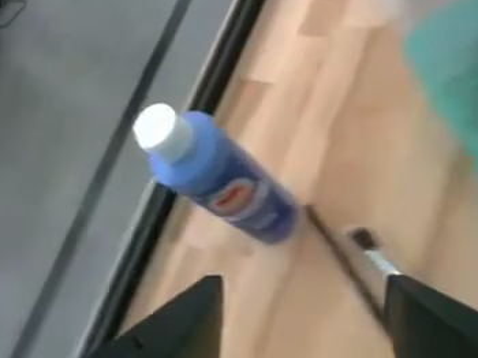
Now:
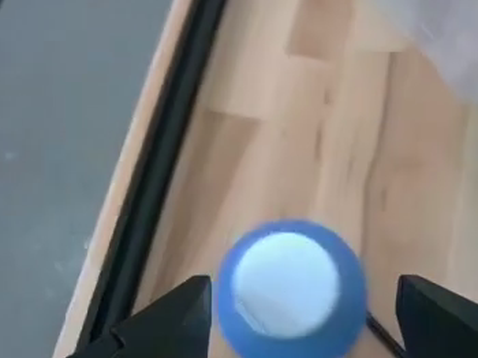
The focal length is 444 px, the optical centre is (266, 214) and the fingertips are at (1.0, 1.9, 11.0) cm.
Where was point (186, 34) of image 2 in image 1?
[231, 23]
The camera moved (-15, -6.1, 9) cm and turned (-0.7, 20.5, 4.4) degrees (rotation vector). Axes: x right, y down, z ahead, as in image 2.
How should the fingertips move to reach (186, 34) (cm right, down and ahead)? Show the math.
Same point in image 1: (231, 23)
Lens distortion: small
Corrected for the turn = (231, 23) rotated by (0.7, -20.5, -4.4) degrees = (41, 6)
Parallax in x = 41 − 186 = -145 px
Pixels from centre = 41 − 266 = -225 px
Depth = (focal length × move right − pixels from centre × move ahead) ÷ parallax = (444 × (-15) − (-225) × 9) ÷ (-145) = (-6660 − (-2025)) ÷ (-145) = -4635 ÷ (-145) = 32.0 cm
Right of the camera = (x − centre x) × depth ÷ focal length = (186 − 266) × 32.0 ÷ 444 = -5.8 cm
Down from the camera = (y − centre y) × depth ÷ focal length = (34 − 214) × 32.0 ÷ 444 = -13.0 cm
From the fingertips = (right, down, depth) − fingertips = (-5.8, -13.0, 32.0) − (1.0, 1.9, 11.0) = (-6.8, -14.9, 21.0) cm
Between the fingers? no
